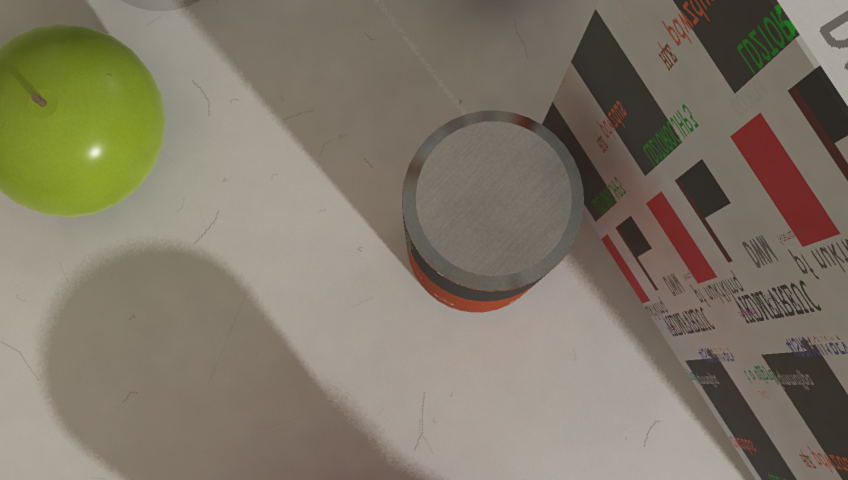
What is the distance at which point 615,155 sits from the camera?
42.1 cm

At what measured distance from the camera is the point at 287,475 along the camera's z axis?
0.519 m

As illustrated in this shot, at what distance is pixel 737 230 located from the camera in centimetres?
34.4

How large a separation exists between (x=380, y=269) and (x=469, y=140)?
0.140m

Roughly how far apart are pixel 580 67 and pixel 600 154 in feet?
0.163

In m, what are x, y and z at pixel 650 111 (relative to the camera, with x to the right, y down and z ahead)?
(0.059, -0.033, 0.355)

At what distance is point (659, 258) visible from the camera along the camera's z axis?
0.449 m

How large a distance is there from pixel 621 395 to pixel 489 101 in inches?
4.89

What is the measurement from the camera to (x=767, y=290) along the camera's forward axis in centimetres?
35.0

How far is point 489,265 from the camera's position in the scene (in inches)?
15.45

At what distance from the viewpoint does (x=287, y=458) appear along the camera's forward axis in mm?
519

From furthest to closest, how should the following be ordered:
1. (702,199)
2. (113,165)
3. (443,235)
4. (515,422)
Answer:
(515,422) → (113,165) → (443,235) → (702,199)

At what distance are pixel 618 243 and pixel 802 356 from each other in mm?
149

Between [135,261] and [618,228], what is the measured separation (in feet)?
0.608

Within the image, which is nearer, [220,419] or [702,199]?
[702,199]

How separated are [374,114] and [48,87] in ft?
0.416

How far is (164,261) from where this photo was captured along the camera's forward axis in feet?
1.729

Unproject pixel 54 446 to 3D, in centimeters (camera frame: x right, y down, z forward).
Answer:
(-14.0, 7.8, 52.0)

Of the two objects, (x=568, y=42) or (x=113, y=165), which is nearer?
(x=113, y=165)

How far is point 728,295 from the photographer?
1.283 feet

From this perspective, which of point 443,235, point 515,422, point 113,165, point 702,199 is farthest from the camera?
point 515,422

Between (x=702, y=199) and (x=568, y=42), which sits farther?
(x=568, y=42)

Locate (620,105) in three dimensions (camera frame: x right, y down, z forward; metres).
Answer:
(0.055, -0.037, 0.380)
